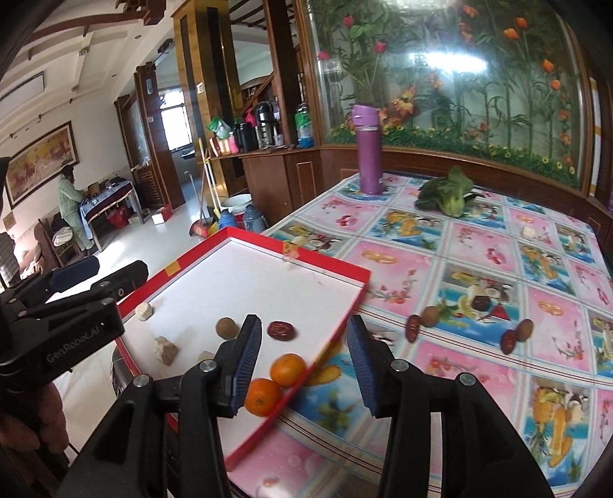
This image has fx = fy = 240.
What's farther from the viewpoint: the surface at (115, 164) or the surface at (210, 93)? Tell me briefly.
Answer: I'd go with the surface at (115, 164).
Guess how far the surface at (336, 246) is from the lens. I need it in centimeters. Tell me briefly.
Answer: About 38.5 cm from the camera.
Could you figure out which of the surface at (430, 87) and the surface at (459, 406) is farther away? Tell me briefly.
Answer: The surface at (430, 87), by depth.
